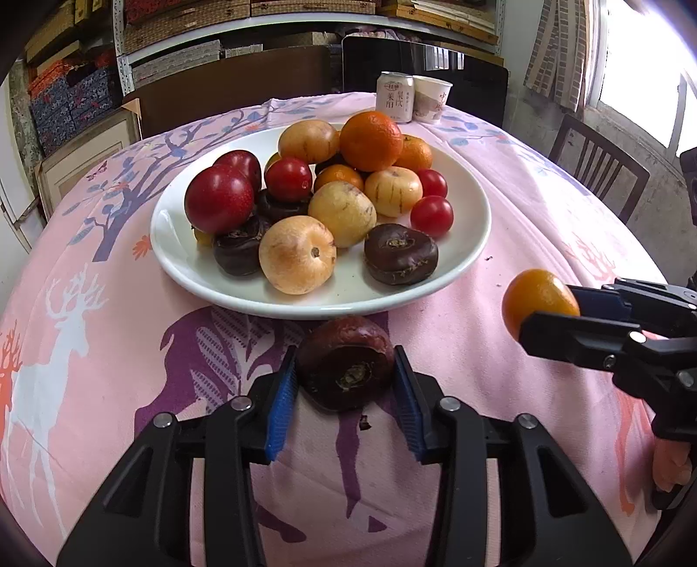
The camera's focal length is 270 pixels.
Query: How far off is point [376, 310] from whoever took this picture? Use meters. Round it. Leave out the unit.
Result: 0.11
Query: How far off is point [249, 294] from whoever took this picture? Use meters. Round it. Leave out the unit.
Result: 0.14
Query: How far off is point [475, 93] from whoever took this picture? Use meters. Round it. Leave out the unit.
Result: 1.01
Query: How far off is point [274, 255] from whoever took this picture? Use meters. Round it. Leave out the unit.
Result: 0.12
